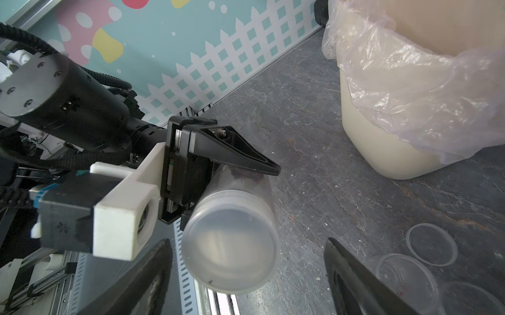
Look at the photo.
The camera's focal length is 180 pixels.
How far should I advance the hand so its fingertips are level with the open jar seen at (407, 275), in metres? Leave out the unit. 0.105
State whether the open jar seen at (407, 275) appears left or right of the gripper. right
